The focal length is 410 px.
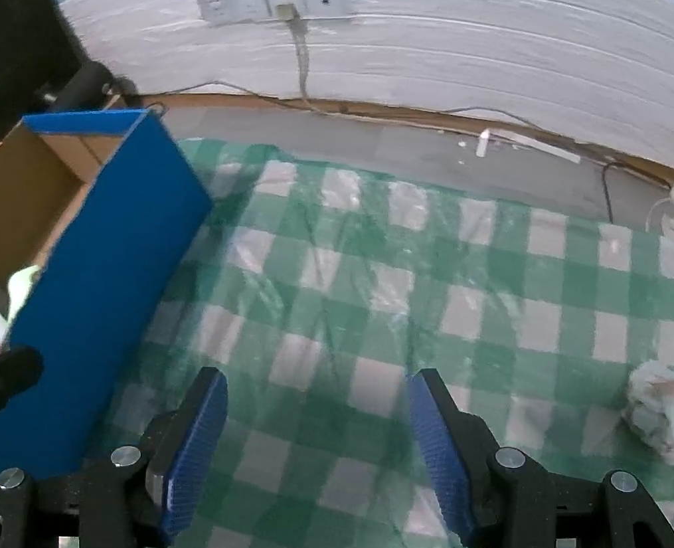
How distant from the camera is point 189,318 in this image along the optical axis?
0.28m

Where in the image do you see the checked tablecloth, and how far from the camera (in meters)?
[468, 310], 0.272 meters

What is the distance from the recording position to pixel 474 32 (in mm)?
629

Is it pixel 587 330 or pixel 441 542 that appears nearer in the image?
pixel 441 542

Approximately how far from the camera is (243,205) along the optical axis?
0.32m

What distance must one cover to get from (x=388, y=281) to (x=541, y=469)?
219mm

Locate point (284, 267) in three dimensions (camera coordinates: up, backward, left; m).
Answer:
(0.005, -0.294, 0.038)

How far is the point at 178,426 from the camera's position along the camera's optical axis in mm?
84

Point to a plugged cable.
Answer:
(283,10)

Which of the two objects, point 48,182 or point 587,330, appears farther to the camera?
point 48,182

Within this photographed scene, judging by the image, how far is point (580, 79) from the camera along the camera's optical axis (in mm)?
616

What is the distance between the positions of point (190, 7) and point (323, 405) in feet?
2.96

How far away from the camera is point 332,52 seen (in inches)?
30.57

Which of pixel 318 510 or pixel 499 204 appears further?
pixel 499 204

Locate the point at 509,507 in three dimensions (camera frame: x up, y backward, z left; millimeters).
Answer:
(-43, -62, -32)

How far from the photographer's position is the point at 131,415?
0.25m

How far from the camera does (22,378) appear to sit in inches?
4.74

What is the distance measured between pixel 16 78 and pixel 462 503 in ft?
4.11

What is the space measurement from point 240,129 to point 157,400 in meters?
0.84
